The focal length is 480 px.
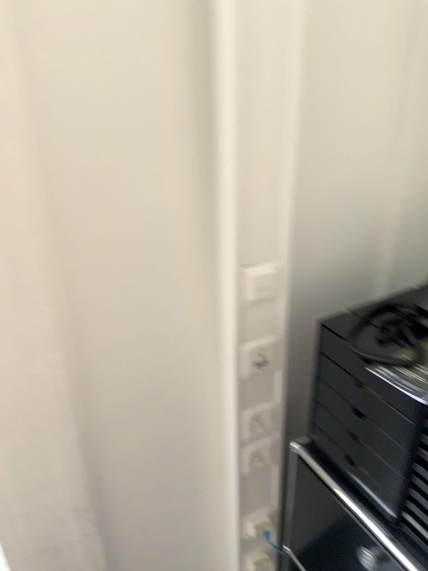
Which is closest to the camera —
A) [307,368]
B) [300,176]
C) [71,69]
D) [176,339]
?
[71,69]

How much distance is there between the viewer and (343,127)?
3.07 ft

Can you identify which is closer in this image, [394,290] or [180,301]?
[180,301]

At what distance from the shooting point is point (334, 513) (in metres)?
1.13

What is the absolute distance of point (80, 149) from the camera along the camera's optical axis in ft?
2.49

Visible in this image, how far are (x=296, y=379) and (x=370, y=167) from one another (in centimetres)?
51

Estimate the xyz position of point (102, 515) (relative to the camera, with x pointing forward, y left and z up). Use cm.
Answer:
(111, 26, -55)

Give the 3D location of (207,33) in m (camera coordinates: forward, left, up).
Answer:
(0.74, 0.01, 0.38)

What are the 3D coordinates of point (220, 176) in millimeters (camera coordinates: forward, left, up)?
(853, -14, 183)

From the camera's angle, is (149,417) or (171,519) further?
(171,519)

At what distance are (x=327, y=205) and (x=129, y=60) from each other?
1.60 feet

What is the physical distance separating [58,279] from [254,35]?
1.64 feet

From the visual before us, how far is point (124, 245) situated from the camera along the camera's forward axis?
86 cm

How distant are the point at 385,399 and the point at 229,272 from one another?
1.19ft

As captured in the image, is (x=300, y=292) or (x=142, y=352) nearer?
(x=142, y=352)

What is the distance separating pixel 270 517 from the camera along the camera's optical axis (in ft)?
3.96

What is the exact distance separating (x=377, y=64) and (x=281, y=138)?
27 cm

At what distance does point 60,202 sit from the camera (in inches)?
30.6

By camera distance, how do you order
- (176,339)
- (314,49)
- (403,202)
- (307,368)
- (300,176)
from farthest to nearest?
(307,368) → (403,202) → (176,339) → (300,176) → (314,49)

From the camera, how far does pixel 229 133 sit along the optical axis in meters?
0.82

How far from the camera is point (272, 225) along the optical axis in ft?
2.90

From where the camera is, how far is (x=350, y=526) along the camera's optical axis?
913 mm

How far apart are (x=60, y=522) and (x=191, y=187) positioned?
76 cm
